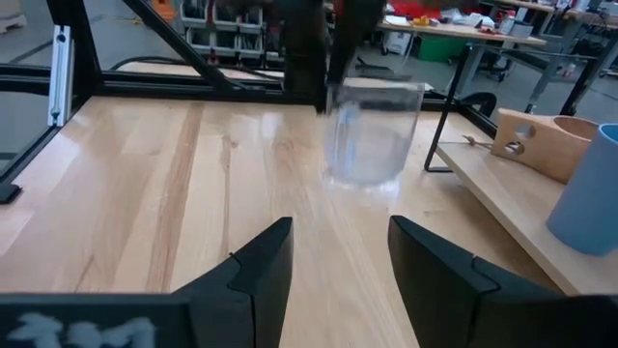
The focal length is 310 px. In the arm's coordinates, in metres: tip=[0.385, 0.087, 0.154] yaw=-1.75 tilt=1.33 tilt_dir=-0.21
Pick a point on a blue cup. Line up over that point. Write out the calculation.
Blue cup: pixel (582, 221)
Spot straight below the gripper: below the picture
Error right in the picture ≈ 0.253 m
Error up in the picture ≈ 0.131 m
Picture right, in the arm's axes = (cos(yaw), sin(yaw)) = (cos(-1.75), sin(-1.75)) = (-0.178, -0.984)
Picture up, in the arm's axes = (-sin(yaw), cos(yaw)) = (0.984, -0.178)
Move = error right × picture right + error up × picture up = 0.253 × (-0.178, -0.984) + 0.131 × (0.984, -0.178) = (0.084, -0.272) m
New position = tip + move = (0.385, 0.087) + (0.084, -0.272) = (0.469, -0.185) m
Distance to move = √(0.084² + (-0.272)²) = 0.285 m
Lined up to begin with (within 0.02 m)? 0.285 ≥ 0.02, so no
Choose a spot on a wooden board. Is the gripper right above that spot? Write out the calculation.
Wooden board: pixel (518, 193)
Spot straight below the gripper: below the picture
Error right in the picture ≈ 0.249 m
Error up in the picture ≈ 0.211 m
Picture right, in the arm's axes = (cos(yaw), sin(yaw)) = (cos(-1.75), sin(-1.75)) = (-0.178, -0.984)
Picture up, in the arm's axes = (-sin(yaw), cos(yaw)) = (0.984, -0.178)
Move = error right × picture right + error up × picture up = 0.249 × (-0.178, -0.984) + 0.211 × (0.984, -0.178) = (0.163, -0.283) m
New position = tip + move = (0.385, 0.087) + (0.163, -0.283) = (0.548, -0.196) m
Distance to move = √(0.163² + (-0.283)²) = 0.327 m
Lined up (within 0.02 m)? 0.327 ≥ 0.02, so no
